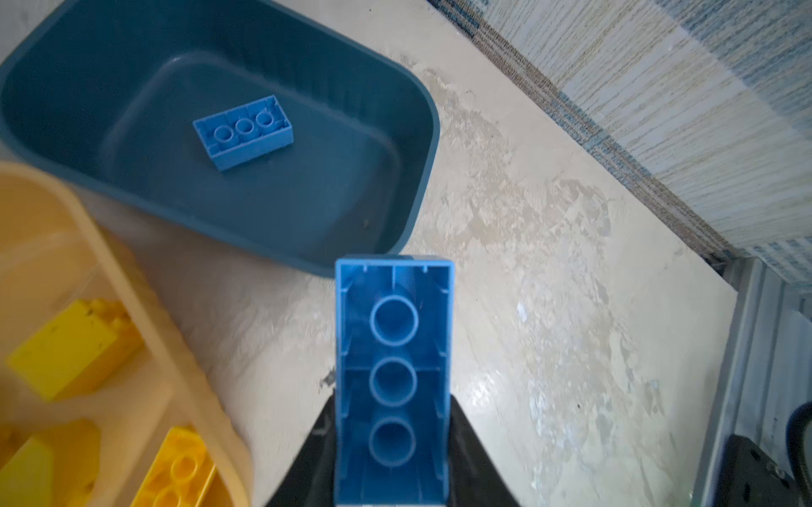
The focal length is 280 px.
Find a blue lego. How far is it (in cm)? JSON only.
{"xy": [246, 131], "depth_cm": 23.0}
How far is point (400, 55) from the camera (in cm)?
31.0
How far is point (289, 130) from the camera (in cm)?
23.0
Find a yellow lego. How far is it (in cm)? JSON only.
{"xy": [72, 354], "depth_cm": 15.3}
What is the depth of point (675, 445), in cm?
25.9
